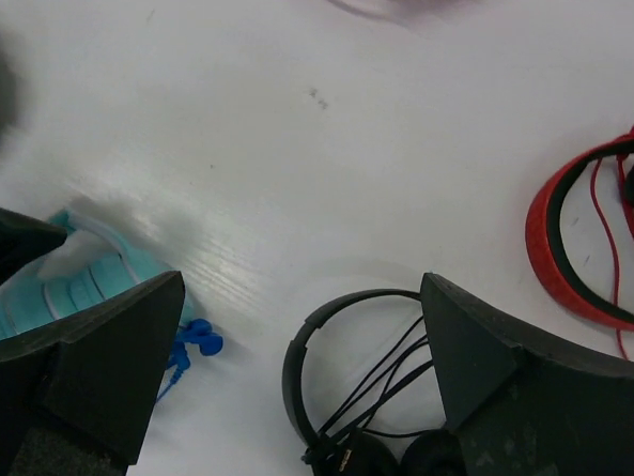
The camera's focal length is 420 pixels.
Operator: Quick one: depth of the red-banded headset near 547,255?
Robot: 13.3 inches.
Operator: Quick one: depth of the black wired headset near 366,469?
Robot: 11.3 inches.
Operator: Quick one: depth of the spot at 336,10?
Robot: 15.8 inches.
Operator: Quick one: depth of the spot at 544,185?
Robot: 14.6 inches.
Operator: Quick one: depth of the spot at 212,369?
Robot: 12.9 inches.
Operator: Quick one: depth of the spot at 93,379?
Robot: 3.6 inches.
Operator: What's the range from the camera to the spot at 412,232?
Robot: 14.4 inches.
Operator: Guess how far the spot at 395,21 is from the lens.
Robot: 15.9 inches.
